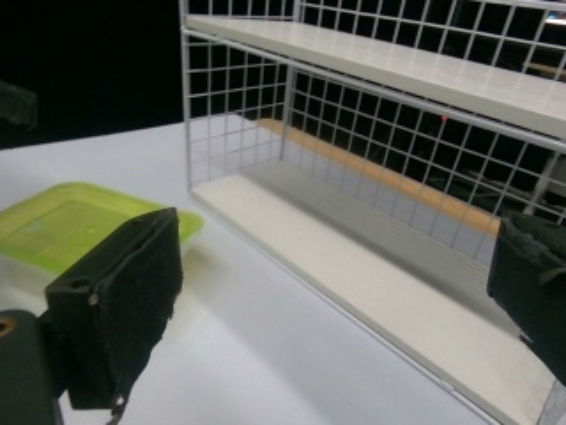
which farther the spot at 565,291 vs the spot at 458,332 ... the spot at 458,332
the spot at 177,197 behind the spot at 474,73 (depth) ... 6.8 inches
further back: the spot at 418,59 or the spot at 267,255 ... the spot at 267,255
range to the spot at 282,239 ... 15.4 inches
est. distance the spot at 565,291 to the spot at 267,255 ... 12.9 inches
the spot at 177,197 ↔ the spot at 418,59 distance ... 11.9 inches
